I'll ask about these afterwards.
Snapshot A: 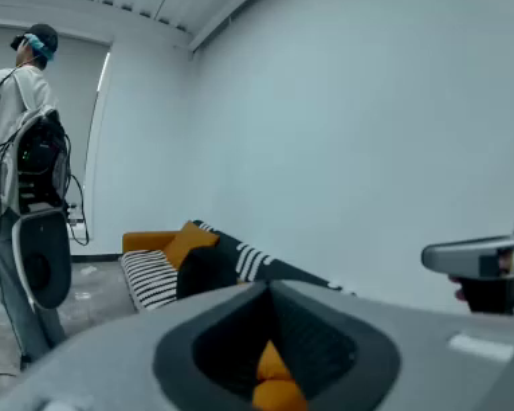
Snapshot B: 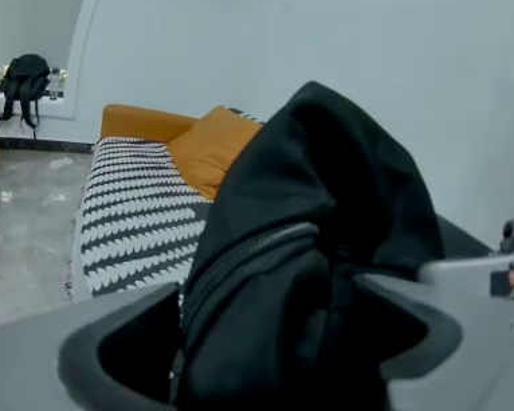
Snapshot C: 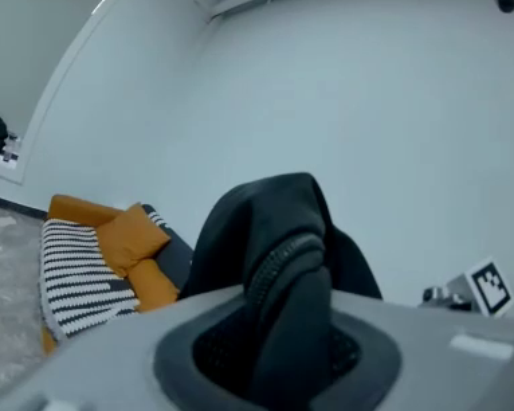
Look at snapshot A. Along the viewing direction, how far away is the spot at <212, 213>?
I'd estimate 162.0 cm.
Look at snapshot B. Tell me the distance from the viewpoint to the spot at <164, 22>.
Estimated at 98.0 cm.
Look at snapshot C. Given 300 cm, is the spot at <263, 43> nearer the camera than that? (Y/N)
Y
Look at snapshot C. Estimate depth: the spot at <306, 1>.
105.7 cm or so.
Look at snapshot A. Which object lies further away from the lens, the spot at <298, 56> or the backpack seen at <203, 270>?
The more distant is the spot at <298, 56>.
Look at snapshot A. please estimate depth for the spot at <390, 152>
I'd estimate 68.7 cm.
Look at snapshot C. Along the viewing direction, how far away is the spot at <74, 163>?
Looks like 135.1 cm.
